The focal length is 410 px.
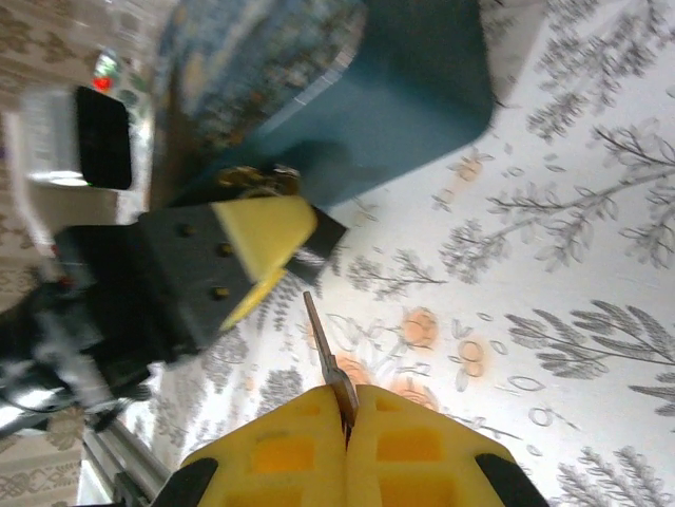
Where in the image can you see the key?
(325, 354)

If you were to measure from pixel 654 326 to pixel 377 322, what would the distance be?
0.109 meters

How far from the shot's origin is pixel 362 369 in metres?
0.201

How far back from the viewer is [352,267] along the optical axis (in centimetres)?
21.4

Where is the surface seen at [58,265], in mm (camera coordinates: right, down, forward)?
(-105, 5, 151)

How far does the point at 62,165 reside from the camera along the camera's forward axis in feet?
0.544

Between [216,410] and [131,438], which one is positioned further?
[131,438]

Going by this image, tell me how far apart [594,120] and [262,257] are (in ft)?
0.413

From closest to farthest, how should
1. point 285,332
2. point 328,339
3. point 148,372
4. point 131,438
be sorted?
point 148,372
point 328,339
point 285,332
point 131,438

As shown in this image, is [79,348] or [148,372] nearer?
[79,348]

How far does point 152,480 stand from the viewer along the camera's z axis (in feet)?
1.295

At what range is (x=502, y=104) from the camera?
0.159 meters

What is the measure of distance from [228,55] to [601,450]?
0.636 ft

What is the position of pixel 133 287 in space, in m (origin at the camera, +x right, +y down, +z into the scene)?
(-0.084, 0.014, 0.167)

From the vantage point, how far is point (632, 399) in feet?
0.390

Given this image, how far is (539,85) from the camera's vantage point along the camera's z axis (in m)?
0.149

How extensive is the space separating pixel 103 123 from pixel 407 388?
0.180 meters

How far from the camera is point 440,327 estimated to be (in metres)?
0.170
